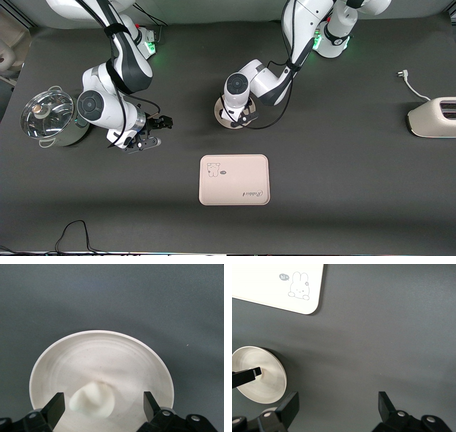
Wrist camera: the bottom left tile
1. Shift needed to aim at the round cream plate seen at column 105, row 336, excluding any forward motion? (Unit: centimetres) Answer in a sentence.
Lining the jaws up with the round cream plate seen at column 105, row 336 requires a translation of 0.0cm to the right and 7.8cm up.
2. What's the fingertip-to-target distance if the target is the white bun seen at column 93, row 400? (Unit: centimetres) Answer in a sentence.
The separation between the fingertips and the white bun seen at column 93, row 400 measures 5.8cm.
